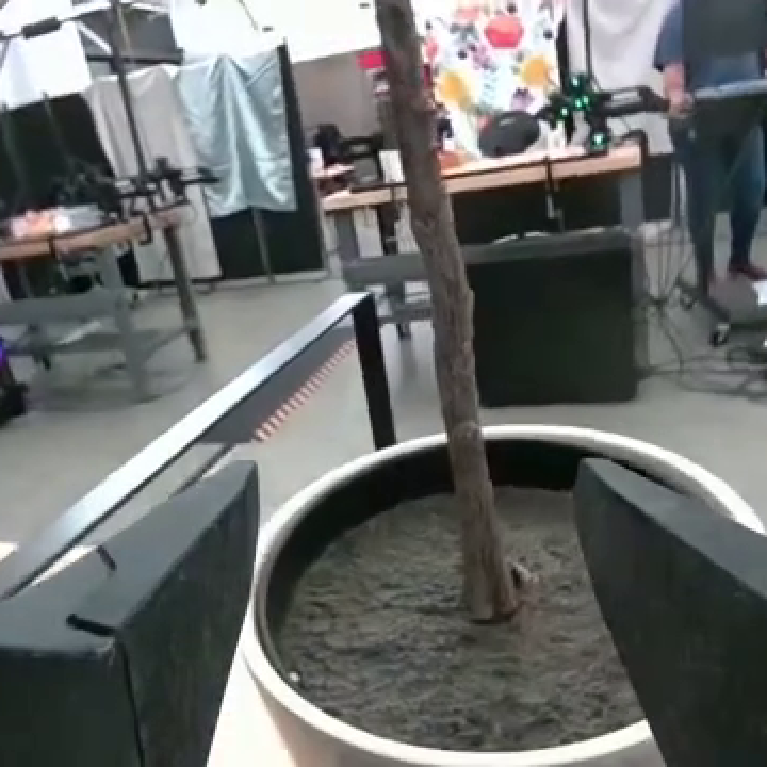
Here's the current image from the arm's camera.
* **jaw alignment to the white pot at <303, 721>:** left by 0.026 metres, down by 0.073 metres
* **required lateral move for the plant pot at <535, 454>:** right
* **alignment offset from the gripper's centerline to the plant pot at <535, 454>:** right by 0.043 metres, down by 0.045 metres
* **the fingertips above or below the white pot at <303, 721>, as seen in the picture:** above
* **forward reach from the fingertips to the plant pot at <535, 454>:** 0.105 metres
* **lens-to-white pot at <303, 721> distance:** 0.158 metres
